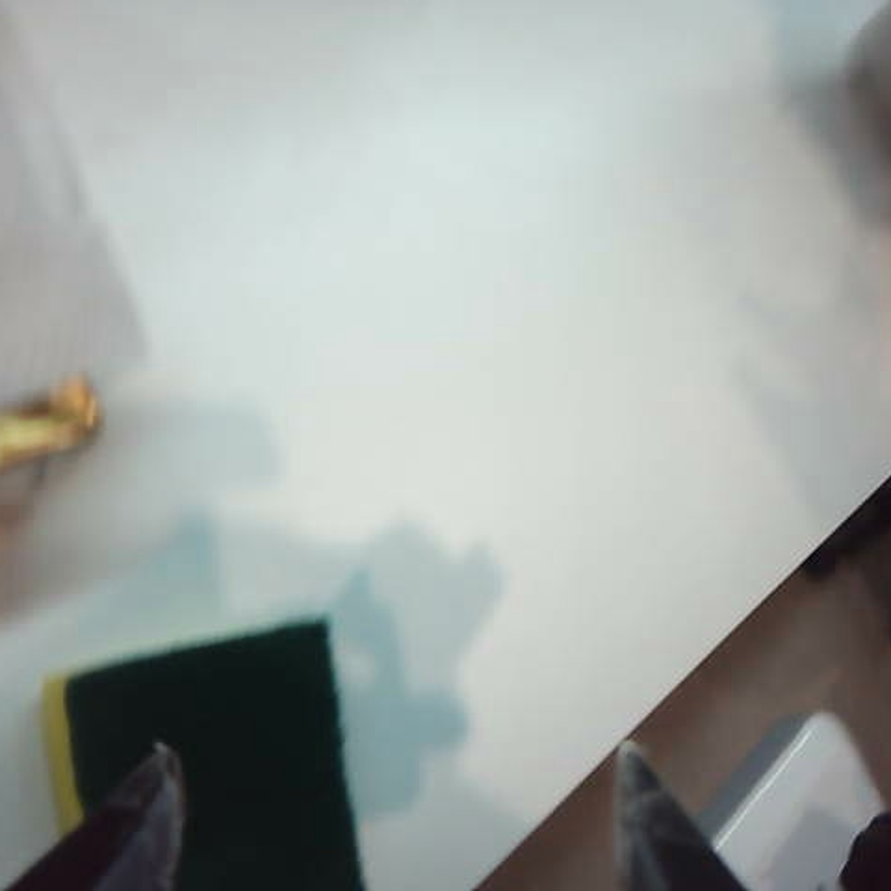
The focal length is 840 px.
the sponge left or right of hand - left
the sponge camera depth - 215 millimeters
